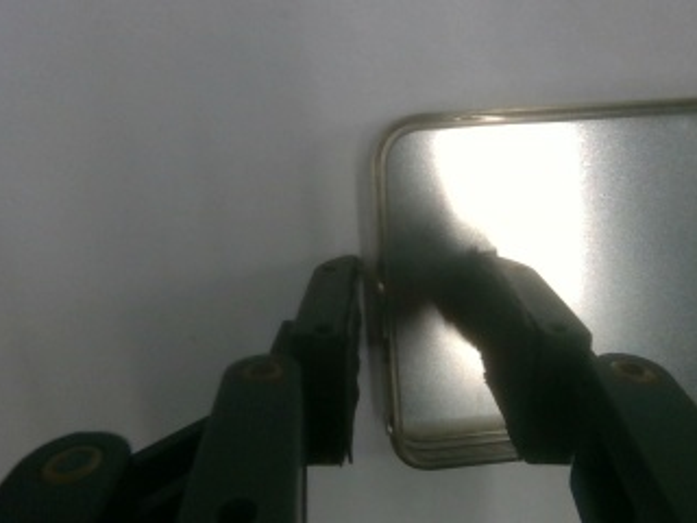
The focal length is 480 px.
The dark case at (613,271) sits 10.7 cm from the camera.
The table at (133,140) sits 9.9 cm from the camera.
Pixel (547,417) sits 6.7 cm from the camera.
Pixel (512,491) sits 12.2 cm from the camera.
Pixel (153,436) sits 11.8 cm from the camera.
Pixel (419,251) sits 10.4 cm from the camera.
